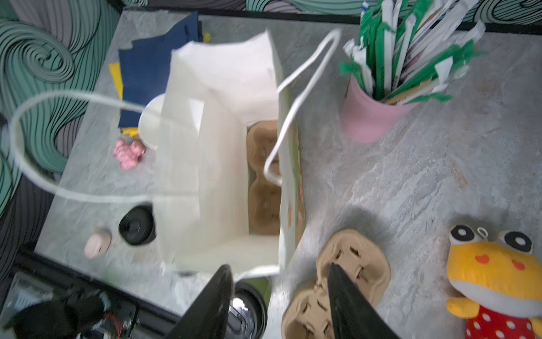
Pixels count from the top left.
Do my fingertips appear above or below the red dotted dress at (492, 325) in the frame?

above

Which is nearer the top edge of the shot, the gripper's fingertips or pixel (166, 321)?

the gripper's fingertips

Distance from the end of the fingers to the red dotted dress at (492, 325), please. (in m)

0.404 m

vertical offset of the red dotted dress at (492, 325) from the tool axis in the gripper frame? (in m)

0.235 m down

